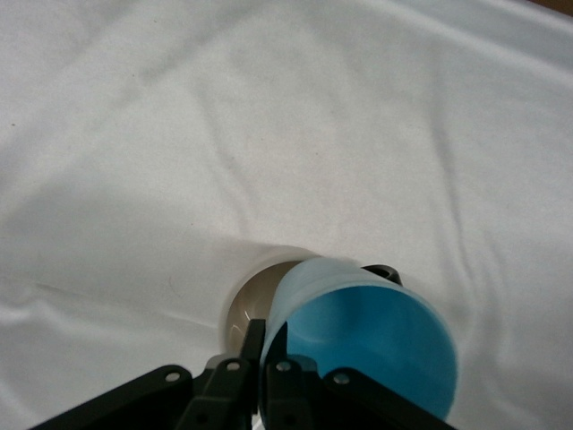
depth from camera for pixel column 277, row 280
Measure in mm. 287 mm
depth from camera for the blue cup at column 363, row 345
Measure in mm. 189 mm
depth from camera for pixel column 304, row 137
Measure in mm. 289 mm
